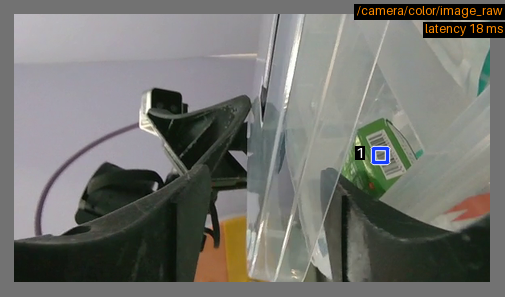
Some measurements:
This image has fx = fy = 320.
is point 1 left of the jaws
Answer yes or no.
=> no
